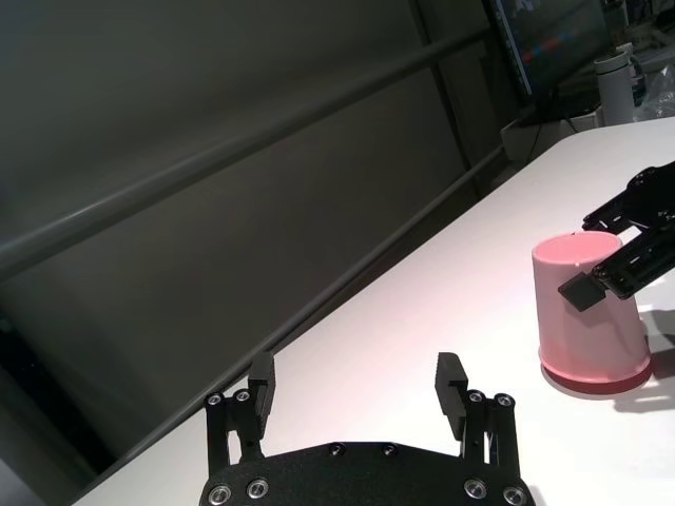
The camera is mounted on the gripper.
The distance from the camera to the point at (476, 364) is three hundred forty-one millimetres.
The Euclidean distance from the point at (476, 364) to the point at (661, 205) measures one hundred eighty millimetres.
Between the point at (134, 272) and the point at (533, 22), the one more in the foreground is the point at (134, 272).
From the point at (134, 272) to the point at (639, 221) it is eight hundred fourteen millimetres.
